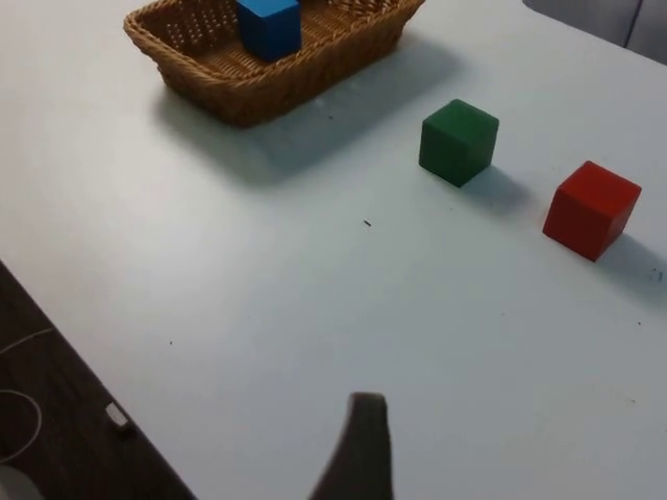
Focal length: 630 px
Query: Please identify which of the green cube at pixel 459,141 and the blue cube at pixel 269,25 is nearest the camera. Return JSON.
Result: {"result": "green cube"}
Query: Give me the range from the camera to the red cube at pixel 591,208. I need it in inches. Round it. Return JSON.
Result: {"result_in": 19}
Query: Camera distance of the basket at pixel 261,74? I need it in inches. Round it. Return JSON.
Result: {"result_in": 23}
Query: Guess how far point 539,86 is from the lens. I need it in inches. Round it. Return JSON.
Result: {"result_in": 27}
